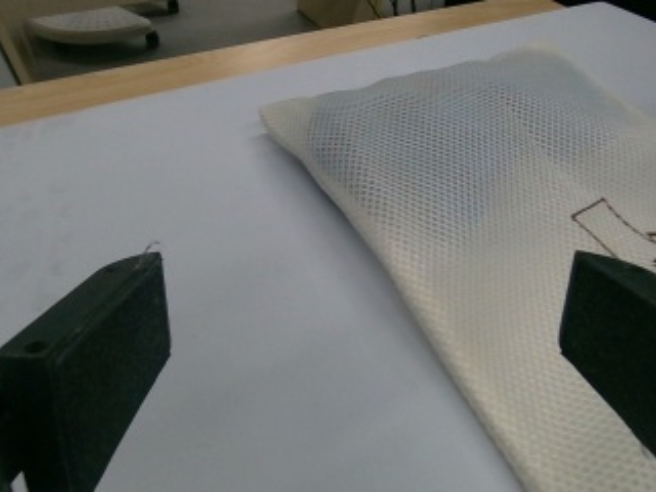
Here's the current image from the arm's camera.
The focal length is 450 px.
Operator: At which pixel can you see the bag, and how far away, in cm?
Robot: (x=517, y=193), 26.5 cm
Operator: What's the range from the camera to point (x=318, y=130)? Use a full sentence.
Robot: The camera is separated from point (x=318, y=130) by 28.0 cm.
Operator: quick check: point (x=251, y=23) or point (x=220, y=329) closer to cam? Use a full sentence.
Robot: The nearer to the camera, of point (x=251, y=23) and point (x=220, y=329), is point (x=220, y=329).
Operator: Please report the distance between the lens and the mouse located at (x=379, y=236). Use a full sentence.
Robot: I can't find the mouse in this picture.
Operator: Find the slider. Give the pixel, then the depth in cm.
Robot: I don't see any slider in this image.
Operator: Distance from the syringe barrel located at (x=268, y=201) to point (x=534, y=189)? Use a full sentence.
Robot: No syringe barrel in view, so I can't say.
